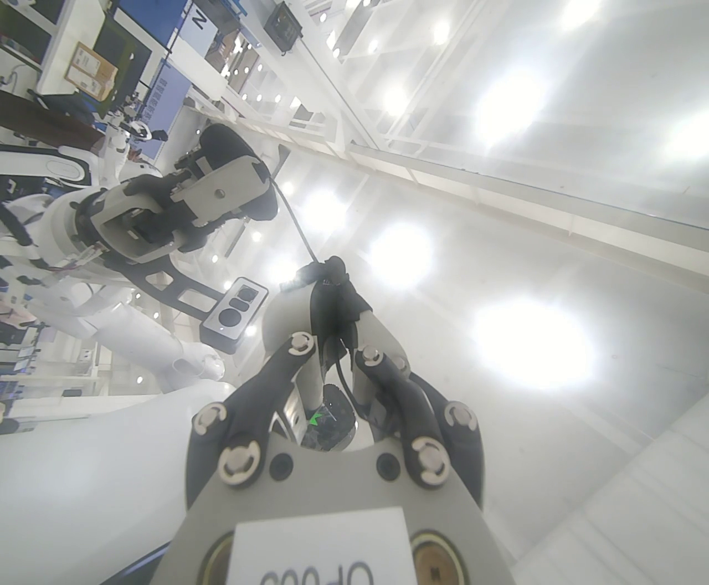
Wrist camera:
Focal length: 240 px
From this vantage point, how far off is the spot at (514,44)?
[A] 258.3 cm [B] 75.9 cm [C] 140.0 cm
[A]
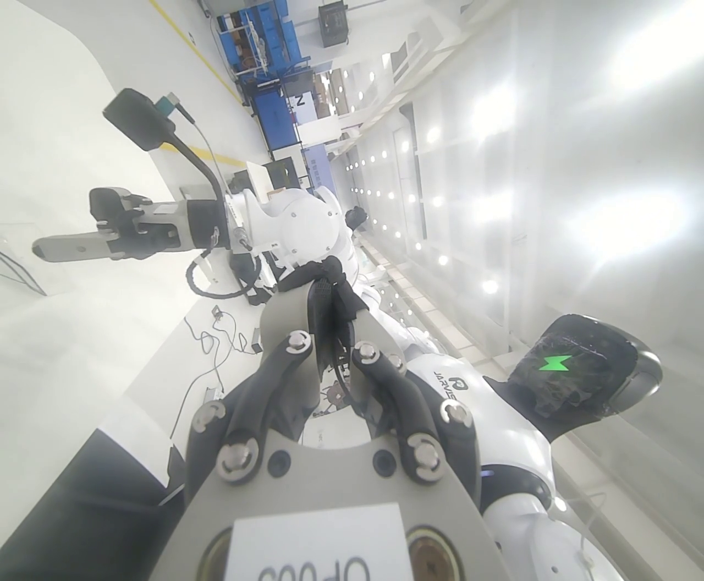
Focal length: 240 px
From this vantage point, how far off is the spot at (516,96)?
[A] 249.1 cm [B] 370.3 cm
[B]
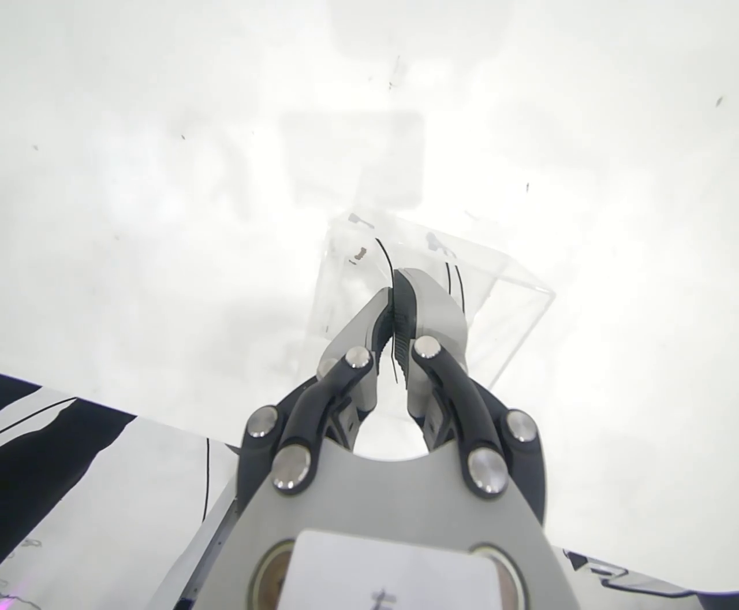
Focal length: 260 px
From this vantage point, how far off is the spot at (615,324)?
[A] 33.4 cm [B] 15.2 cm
[B]
